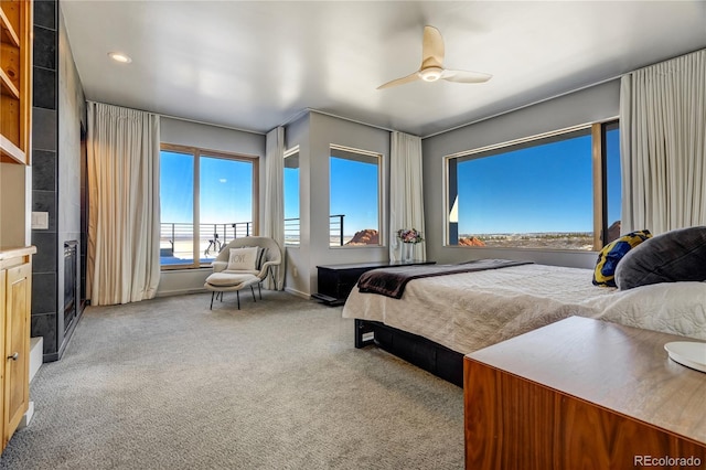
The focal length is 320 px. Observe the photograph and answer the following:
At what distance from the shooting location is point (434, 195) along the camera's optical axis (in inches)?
226

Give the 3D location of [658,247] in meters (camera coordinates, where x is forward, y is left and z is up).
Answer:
(1.59, -1.50, -0.06)

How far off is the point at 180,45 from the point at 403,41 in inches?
81.9

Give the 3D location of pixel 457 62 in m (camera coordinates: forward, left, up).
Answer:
(3.33, -1.08, 1.78)

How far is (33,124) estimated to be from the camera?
2.34 m

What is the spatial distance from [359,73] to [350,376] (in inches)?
120

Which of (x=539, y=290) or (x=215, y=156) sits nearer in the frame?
(x=539, y=290)

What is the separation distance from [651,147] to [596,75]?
97 cm

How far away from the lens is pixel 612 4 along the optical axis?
2480 mm

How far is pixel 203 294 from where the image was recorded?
16.3 ft

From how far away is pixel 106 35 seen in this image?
2.89 metres

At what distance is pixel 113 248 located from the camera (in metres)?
4.32

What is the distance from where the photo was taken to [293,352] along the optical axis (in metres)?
2.62

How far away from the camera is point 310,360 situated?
8.06 feet

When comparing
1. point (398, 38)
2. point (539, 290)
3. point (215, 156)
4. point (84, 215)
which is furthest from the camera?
point (215, 156)

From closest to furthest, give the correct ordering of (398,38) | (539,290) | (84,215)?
(539,290) → (398,38) → (84,215)

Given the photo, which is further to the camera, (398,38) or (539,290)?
(398,38)

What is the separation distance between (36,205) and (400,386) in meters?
2.90

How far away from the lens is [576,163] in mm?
4207

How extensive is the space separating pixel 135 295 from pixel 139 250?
2.00ft

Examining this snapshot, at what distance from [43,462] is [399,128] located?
5.39 meters

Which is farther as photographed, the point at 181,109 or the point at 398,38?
the point at 181,109

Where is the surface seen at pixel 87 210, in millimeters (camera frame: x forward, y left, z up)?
(4254, 3498, 327)
